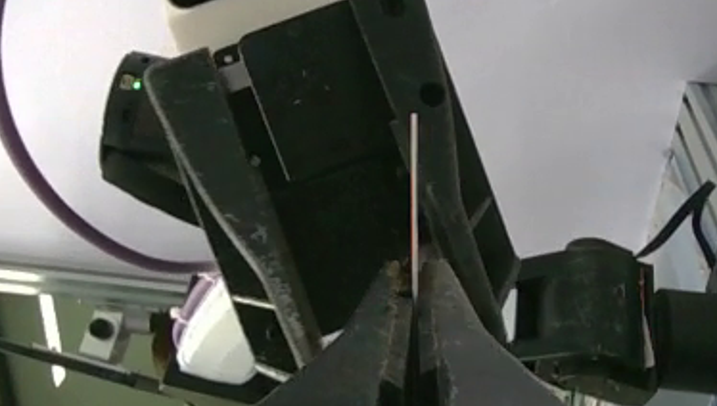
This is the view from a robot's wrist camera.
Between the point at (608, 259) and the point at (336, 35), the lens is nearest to the point at (336, 35).
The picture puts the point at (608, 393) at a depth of 0.480 meters.
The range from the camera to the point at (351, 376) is 0.092 meters.
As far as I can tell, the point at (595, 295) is 0.471 meters from the camera.
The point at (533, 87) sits 0.753 meters from the camera.
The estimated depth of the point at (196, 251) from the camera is 0.908 meters.
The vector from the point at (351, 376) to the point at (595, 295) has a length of 0.404 meters.
